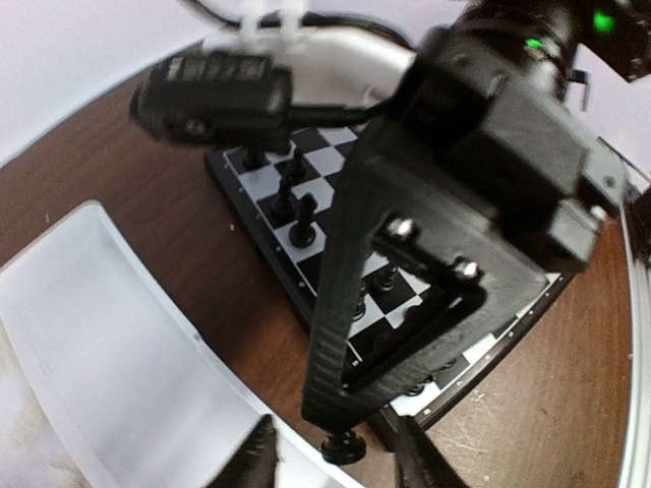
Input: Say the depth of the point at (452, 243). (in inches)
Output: I'd estimate 3.2 inches.
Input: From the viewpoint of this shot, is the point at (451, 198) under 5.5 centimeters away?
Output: no
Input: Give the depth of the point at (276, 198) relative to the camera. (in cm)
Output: It's 25.2 centimeters away.
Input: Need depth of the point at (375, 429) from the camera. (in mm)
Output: It's about 191 millimeters away.
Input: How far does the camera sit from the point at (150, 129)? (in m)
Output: Approximately 0.101 meters.
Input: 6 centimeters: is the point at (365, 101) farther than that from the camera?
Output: yes
